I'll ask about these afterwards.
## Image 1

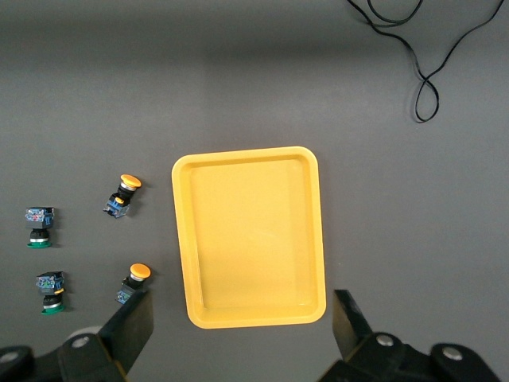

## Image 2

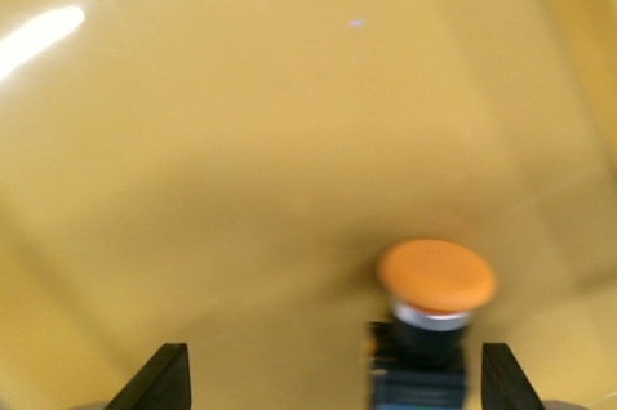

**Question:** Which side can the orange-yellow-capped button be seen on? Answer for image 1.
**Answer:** left

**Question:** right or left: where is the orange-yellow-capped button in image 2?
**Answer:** right

